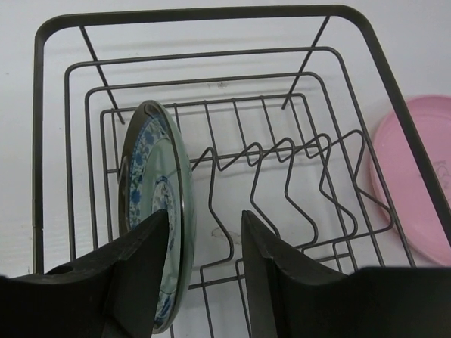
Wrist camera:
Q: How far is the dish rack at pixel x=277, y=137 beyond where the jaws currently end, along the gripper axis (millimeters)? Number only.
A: 160
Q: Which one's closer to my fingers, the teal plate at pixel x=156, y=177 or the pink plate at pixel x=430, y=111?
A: teal plate
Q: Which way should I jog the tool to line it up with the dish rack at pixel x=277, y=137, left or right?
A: right
